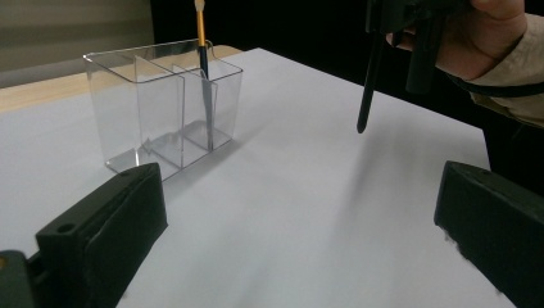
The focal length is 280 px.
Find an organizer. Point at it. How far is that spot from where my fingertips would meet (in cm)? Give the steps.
Where the fingertips would meet: pixel (297, 170), depth ≈ 11.2 cm
Organizer: pixel (164, 108), depth ≈ 21.2 cm
Ahead = object depth − fingertip depth = 21.2 − 11.2 = 10.0 cm
Right of the fingertips ≈ -9.2 cm
Down from the fingertips ≈ -4.1 cm
Straight-line distance = √(ahead² + right² + down²) = √(10.0² + (-9.2)² + (-4.1)²) = 14.2 cm
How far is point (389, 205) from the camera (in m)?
0.29
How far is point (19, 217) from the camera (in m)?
0.20
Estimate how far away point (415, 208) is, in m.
0.29
